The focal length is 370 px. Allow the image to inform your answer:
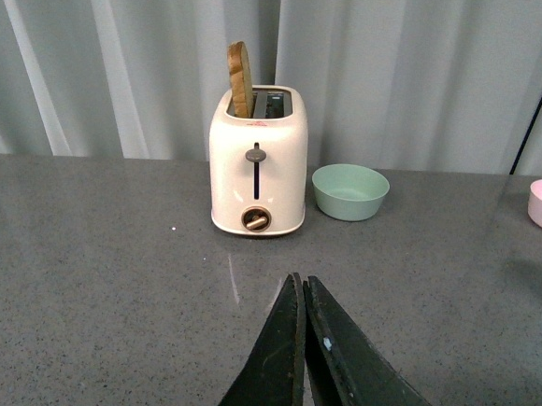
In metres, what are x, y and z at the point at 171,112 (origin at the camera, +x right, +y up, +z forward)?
(-0.193, 0.176, 0.724)

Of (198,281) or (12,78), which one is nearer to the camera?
(198,281)

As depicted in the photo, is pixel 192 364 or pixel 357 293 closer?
pixel 192 364

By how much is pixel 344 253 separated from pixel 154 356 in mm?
273

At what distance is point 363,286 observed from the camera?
0.453 meters

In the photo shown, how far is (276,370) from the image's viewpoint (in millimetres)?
65

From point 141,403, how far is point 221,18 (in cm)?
53.5

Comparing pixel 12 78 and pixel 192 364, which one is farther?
pixel 12 78

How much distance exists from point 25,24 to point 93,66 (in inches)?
4.52

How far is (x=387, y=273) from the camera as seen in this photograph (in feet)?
1.558

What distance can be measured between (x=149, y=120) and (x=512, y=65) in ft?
2.122

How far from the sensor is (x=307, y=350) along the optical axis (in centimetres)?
8.5

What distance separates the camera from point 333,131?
72.7 centimetres

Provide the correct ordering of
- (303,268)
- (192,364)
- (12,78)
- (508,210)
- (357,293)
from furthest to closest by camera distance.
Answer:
1. (12,78)
2. (508,210)
3. (303,268)
4. (357,293)
5. (192,364)

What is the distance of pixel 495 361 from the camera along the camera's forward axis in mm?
366

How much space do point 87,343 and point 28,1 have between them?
1.846ft

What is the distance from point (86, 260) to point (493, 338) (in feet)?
1.613

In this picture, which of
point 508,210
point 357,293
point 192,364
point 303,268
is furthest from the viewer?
point 508,210

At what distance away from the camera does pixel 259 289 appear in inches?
17.45

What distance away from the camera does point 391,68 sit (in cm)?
62.9

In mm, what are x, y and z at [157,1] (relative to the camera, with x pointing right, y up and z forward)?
(-189, 337, 621)

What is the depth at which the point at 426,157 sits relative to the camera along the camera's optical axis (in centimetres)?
74.6

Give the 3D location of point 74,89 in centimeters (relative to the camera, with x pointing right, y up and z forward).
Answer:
(-37.2, 21.5, 69.8)
